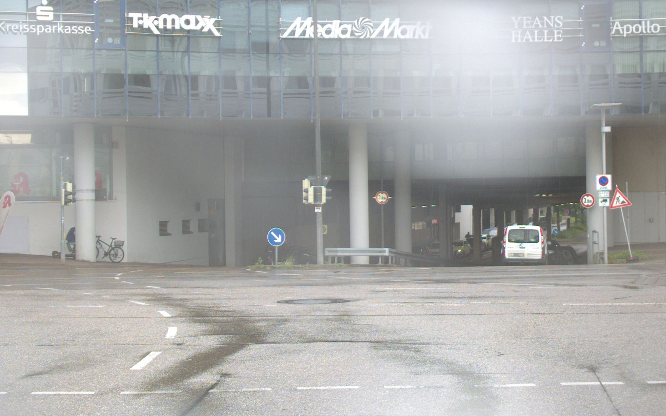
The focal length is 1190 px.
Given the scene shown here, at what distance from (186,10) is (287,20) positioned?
3.94 metres

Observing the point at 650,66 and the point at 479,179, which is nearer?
the point at 650,66

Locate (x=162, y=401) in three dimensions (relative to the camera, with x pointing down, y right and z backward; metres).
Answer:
(1.53, -1.31, -9.25)

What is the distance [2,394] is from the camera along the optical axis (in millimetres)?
9508

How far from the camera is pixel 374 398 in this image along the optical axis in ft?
30.0

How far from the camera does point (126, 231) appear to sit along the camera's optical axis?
163ft

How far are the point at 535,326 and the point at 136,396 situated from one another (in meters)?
6.70

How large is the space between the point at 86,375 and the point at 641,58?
40034 millimetres

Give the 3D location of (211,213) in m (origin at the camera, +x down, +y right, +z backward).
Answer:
(0.47, -5.74, -57.23)

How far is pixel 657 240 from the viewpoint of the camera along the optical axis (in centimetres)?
5484

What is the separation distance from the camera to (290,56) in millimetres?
46381

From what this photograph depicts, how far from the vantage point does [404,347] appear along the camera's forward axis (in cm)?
1253

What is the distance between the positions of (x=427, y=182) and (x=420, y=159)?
34.2ft

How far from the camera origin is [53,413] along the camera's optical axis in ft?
28.2

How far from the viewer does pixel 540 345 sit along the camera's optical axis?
12.6 metres

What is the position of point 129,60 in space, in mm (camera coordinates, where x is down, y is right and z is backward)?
(-5348, -7543, -44555)

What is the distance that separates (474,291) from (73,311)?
23.8ft

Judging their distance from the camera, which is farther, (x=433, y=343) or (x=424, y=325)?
(x=424, y=325)

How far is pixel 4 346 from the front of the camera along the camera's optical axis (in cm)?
1315

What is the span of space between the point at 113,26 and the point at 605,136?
20900mm

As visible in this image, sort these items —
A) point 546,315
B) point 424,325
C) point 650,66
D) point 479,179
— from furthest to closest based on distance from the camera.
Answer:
point 479,179
point 650,66
point 546,315
point 424,325

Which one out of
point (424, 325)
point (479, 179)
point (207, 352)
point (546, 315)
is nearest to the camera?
point (207, 352)

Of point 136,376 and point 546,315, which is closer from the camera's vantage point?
point 136,376
